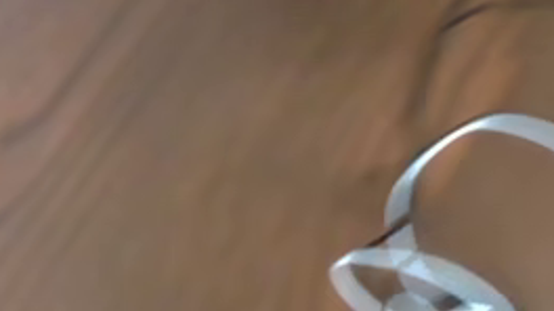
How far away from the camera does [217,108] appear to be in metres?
0.449

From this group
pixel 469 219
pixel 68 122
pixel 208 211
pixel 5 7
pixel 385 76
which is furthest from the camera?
pixel 5 7

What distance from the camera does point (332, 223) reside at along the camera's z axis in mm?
400

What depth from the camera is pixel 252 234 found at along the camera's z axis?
42.2 centimetres

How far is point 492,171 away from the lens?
36.3 centimetres

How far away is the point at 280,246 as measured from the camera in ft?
1.355

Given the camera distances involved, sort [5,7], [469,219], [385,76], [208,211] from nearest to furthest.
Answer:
[469,219]
[385,76]
[208,211]
[5,7]

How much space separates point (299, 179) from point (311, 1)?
0.110 m

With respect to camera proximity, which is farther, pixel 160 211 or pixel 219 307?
pixel 160 211

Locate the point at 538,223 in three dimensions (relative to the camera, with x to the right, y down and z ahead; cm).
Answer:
(13.9, 3.6, 34.6)

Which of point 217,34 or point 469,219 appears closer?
point 469,219

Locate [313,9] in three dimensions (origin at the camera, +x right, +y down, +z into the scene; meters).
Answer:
(0.024, -0.088, 0.431)

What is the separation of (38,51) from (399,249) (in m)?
0.295

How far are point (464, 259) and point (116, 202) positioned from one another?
9.17 inches

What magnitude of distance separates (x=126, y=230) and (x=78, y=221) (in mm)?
38

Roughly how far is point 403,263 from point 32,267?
26.0 centimetres

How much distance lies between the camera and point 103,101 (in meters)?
0.490

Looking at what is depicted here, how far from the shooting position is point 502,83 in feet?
1.210

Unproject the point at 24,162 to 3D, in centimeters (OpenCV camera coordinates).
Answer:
(-16.8, 0.7, 51.1)

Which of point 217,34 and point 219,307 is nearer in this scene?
point 219,307

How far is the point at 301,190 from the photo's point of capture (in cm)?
41.3

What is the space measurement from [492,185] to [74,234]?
278 mm

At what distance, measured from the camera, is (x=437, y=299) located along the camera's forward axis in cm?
36.3
